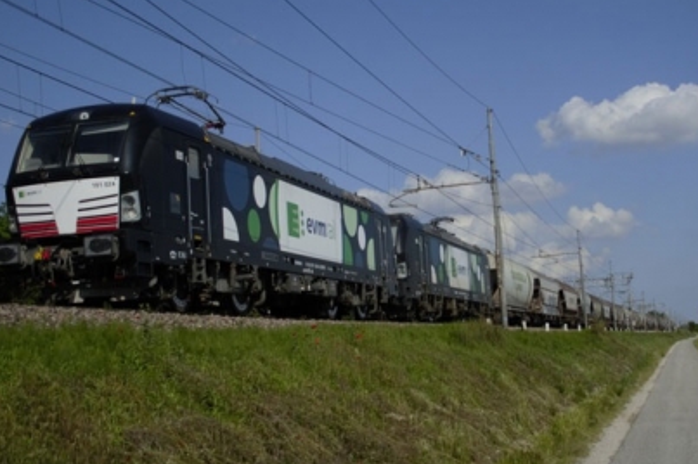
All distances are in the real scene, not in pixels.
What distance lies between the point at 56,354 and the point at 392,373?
18.4 ft

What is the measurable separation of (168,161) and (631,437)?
971 centimetres

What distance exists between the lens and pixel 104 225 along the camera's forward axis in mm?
14728

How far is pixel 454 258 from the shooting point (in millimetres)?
39475

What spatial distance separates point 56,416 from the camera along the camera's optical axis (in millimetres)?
6931

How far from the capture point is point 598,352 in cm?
3548

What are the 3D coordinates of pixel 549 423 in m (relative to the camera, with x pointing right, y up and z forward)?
(3.80, -3.62, 15.84)

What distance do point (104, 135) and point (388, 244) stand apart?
52.0ft

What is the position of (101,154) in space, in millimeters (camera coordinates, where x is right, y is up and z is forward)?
(-4170, 1325, 15114)

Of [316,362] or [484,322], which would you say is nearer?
[316,362]

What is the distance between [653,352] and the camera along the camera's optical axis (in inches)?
2488

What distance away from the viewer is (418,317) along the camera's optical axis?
3452cm

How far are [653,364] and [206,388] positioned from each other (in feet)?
145

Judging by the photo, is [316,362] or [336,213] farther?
[336,213]

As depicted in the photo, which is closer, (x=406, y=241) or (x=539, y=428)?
(x=539, y=428)

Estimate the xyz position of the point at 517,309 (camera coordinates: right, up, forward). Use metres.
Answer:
(8.97, -4.13, 44.73)

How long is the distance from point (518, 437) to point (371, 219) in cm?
1514

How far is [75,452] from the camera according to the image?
6.55 metres

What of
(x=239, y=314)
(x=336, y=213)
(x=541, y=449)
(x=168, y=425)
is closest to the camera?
(x=168, y=425)

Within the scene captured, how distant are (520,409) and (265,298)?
7330 millimetres

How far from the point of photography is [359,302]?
26.2m

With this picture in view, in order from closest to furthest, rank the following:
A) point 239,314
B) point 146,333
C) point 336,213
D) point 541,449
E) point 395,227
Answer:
point 146,333
point 541,449
point 239,314
point 336,213
point 395,227

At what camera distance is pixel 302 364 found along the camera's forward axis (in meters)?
11.3
